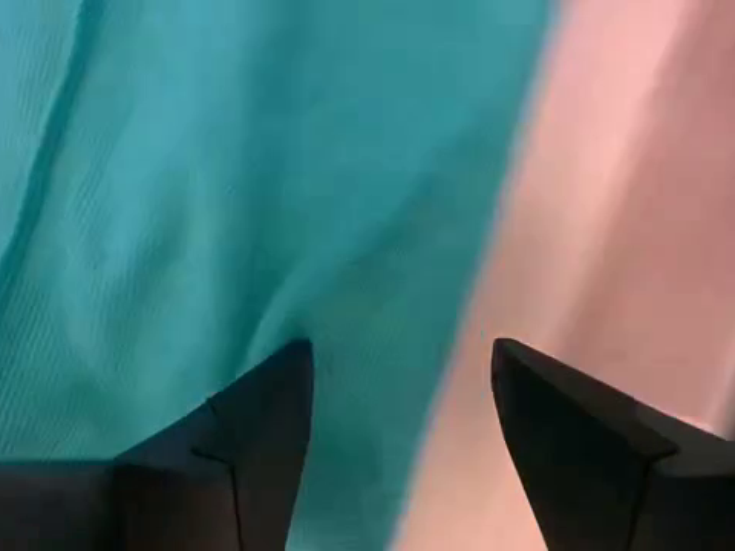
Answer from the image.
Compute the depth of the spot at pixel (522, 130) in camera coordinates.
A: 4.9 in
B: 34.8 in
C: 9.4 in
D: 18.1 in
A: 4.9 in
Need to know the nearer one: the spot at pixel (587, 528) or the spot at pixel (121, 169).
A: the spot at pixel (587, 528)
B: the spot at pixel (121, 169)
A: the spot at pixel (587, 528)
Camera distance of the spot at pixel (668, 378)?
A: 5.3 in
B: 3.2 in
A: 5.3 in
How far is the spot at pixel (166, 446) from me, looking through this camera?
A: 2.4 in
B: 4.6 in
A: 2.4 in
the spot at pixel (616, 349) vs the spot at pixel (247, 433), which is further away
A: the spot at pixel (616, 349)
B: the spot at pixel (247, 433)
A: the spot at pixel (616, 349)
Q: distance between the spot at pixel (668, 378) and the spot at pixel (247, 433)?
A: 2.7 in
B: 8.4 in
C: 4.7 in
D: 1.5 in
C: 4.7 in
